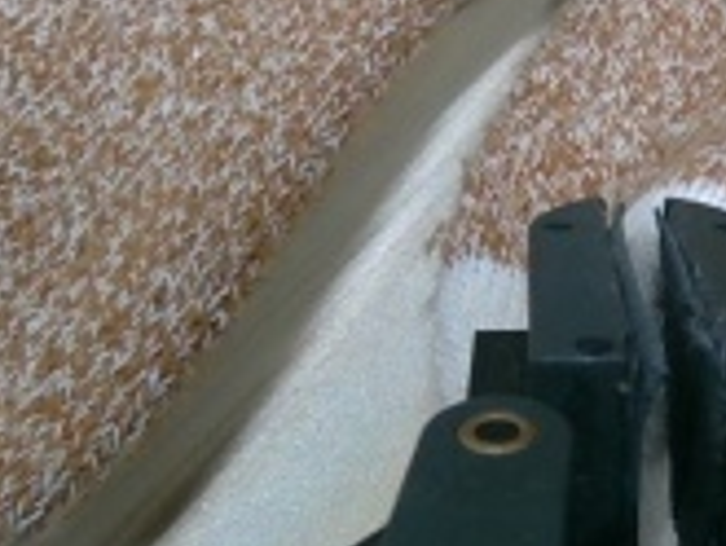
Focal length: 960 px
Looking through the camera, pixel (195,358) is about 0.14 metres away.
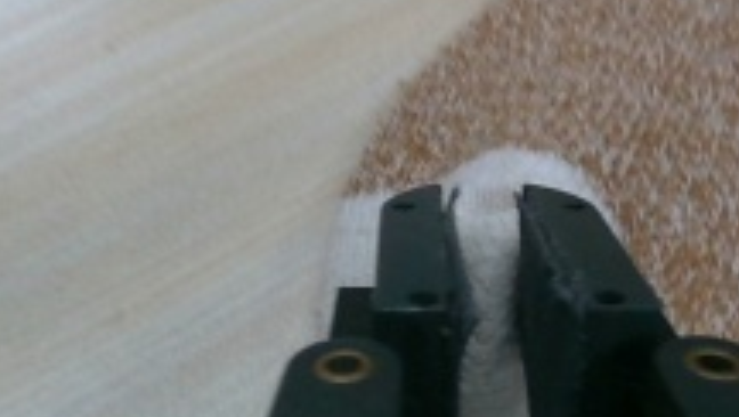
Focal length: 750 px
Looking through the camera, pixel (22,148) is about 0.16 metres away.
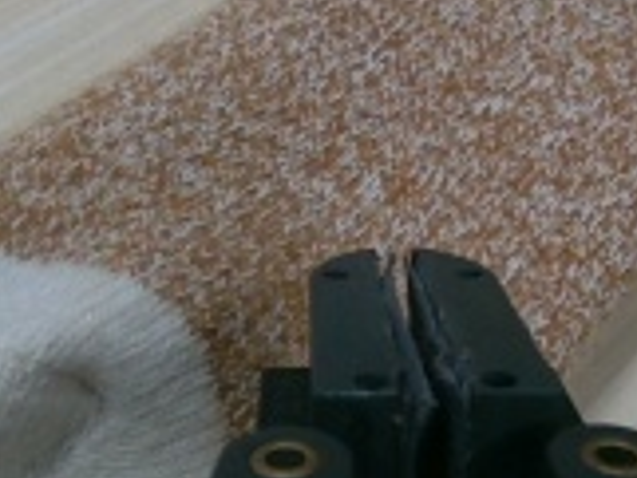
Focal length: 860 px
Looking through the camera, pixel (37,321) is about 0.12 metres away.
